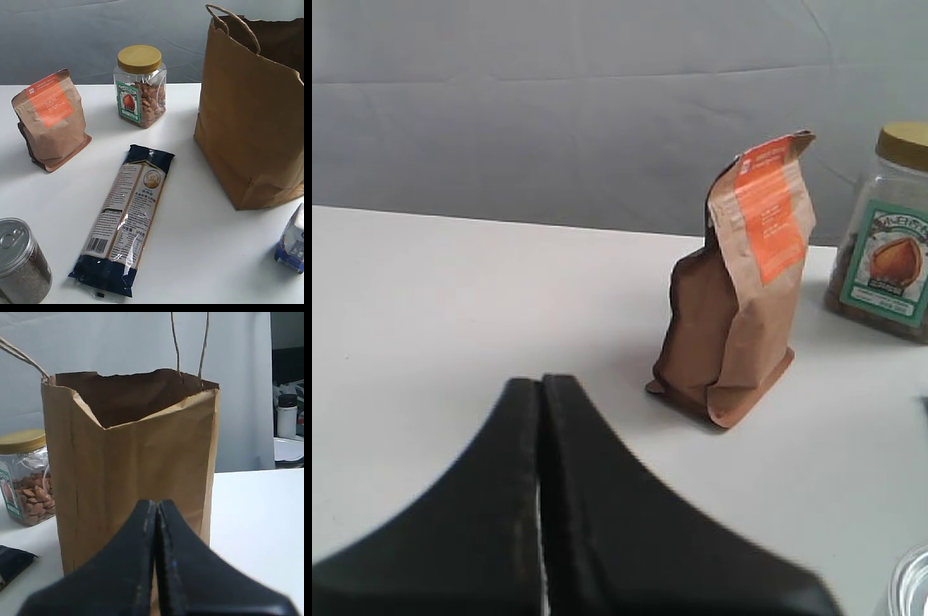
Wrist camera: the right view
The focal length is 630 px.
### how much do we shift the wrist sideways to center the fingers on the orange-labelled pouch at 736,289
right by 11.3 centimetres

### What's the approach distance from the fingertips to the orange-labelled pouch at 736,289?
~23.3 centimetres

